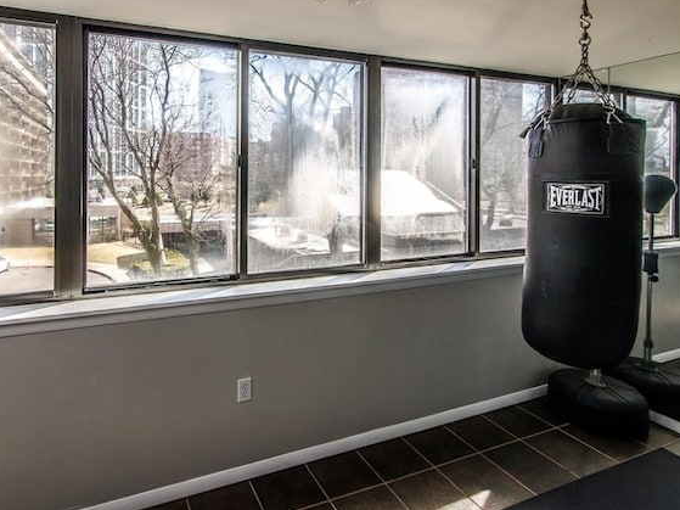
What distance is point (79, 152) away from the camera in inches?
88.4

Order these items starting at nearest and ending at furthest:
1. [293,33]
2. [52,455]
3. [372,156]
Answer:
[52,455] → [293,33] → [372,156]

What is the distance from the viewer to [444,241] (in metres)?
3.29

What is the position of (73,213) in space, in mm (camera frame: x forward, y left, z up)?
(2254, 1210, 188)

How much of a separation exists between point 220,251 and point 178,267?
0.75ft

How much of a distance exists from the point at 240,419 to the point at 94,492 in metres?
0.67

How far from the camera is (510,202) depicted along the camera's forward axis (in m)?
3.51

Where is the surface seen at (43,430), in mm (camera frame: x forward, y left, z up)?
(2039, 1220, -721)

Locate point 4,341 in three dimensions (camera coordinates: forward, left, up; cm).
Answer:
(196, 133, -34)

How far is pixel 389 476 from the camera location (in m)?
2.45

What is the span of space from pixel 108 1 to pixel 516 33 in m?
1.91

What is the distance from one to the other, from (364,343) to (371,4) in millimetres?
1679

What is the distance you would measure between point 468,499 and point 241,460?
110 centimetres

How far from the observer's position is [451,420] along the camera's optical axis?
3002mm

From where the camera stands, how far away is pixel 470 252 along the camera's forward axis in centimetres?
338

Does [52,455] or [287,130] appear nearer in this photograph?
[52,455]

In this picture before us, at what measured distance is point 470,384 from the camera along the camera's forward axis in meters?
3.07

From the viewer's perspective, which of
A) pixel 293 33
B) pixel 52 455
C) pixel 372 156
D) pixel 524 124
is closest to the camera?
pixel 52 455

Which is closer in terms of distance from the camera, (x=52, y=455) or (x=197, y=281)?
(x=52, y=455)

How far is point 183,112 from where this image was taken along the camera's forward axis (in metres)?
2.45

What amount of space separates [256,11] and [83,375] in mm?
1735

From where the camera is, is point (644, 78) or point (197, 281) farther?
point (644, 78)

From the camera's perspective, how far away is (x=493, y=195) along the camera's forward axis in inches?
135
